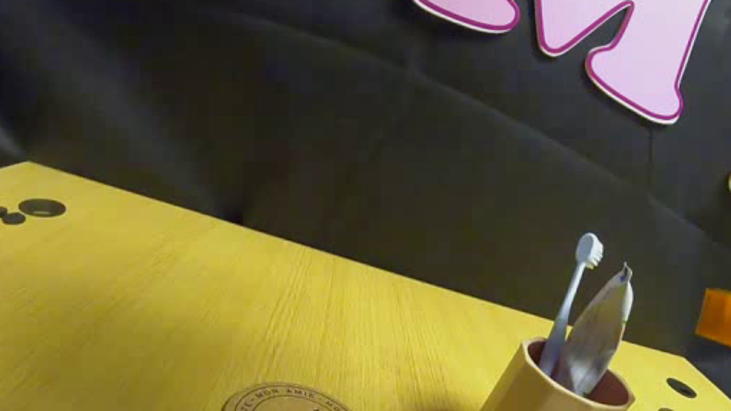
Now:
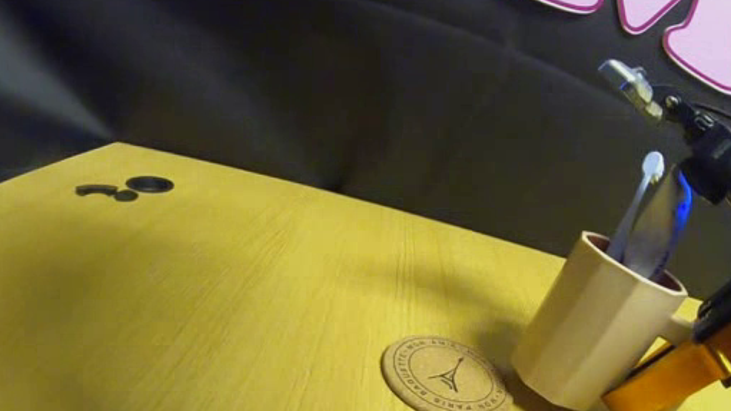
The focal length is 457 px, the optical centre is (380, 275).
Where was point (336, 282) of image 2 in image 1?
[197, 319]
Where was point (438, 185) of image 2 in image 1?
[337, 216]
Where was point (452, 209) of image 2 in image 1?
[352, 242]
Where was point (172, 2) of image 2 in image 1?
[82, 19]
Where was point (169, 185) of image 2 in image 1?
[61, 209]
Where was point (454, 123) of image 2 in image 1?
[352, 151]
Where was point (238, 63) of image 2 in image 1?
[139, 84]
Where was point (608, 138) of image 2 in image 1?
[521, 169]
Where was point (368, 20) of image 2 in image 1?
[266, 41]
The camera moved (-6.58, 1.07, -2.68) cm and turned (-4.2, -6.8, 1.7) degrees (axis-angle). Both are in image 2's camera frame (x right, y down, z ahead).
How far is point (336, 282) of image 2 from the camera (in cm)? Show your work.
Same point in image 1: (197, 319)
Lens distortion: too large to triangulate
Depth ≈ 38.5 cm
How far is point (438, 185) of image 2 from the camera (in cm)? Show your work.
Same point in image 1: (337, 216)
Lens distortion: too large to triangulate
Depth ≈ 58.4 cm
